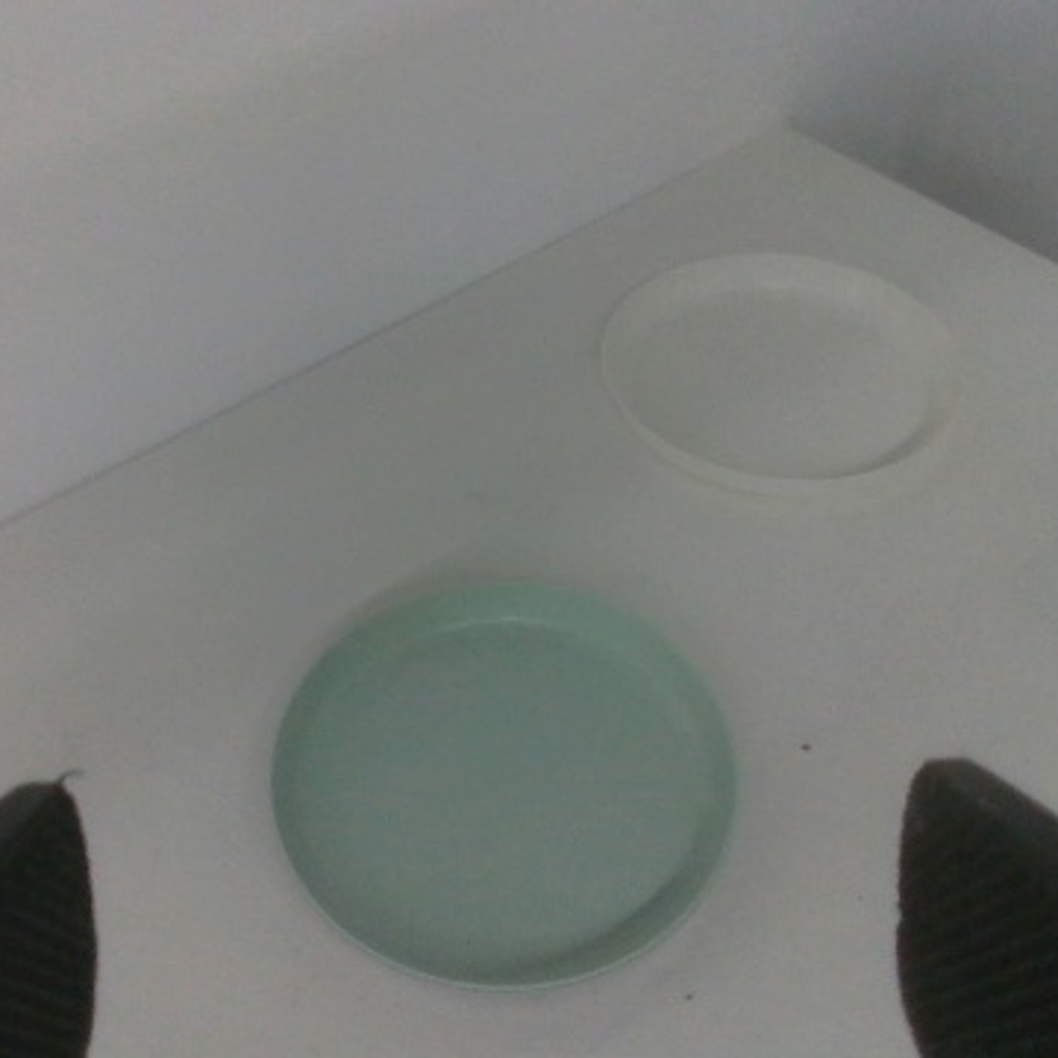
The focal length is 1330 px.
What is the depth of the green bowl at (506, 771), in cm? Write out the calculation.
Actual span ≈ 18.8 cm
Opposite edges: (279, 727), (724, 838)
Span in pixels = √((724 − 279)² + (838 − 727)²) = 459 px
Distance from the camera = focal length × actual span ÷ span in pixels = 1330 × 18.8 ÷ 459 = 54.5 cm
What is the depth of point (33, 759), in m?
0.575
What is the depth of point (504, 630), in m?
0.604
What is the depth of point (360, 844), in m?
0.535
